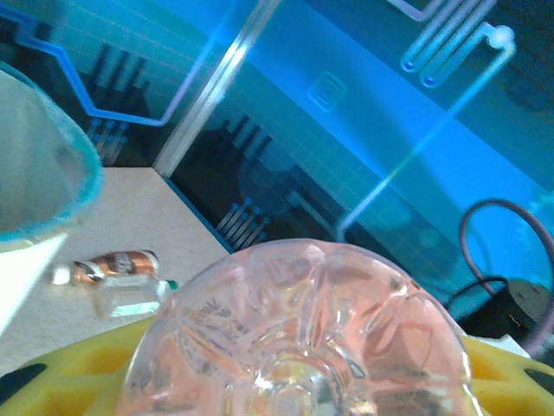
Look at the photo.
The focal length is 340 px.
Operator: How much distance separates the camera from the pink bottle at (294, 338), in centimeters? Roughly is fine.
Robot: approximately 7 cm
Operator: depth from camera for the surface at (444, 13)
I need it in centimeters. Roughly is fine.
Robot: approximately 67 cm
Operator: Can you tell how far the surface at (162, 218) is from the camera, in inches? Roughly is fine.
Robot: approximately 33 in
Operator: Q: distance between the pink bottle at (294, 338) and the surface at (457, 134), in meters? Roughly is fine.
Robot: approximately 0.74 m
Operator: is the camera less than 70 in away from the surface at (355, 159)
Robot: yes
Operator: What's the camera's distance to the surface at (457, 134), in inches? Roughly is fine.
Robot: approximately 27 in
